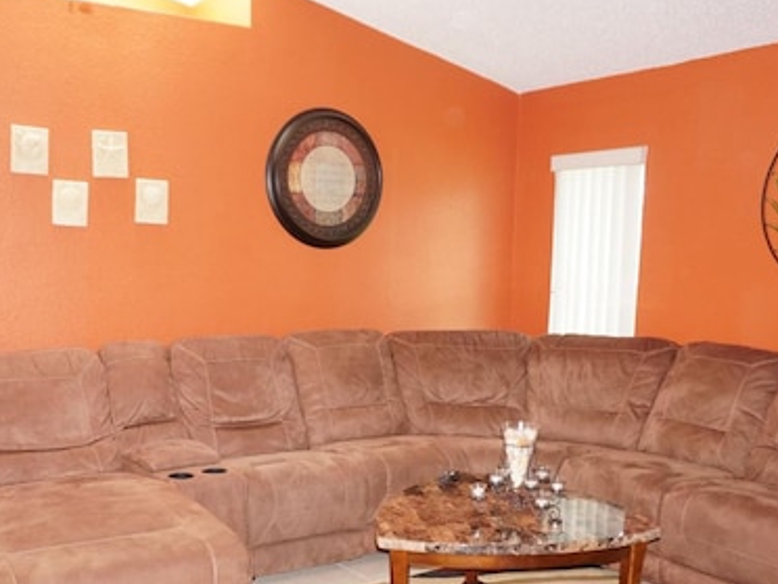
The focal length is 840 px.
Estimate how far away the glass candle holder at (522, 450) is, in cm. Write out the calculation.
Edges: (519, 421), (519, 487)
True size ~ 25.9 cm
Size in pixels = 487 - 421 = 66 px
Depth = focal length * true size / size in pixels = 840 * 25.9 / 66 = 329.6 cm
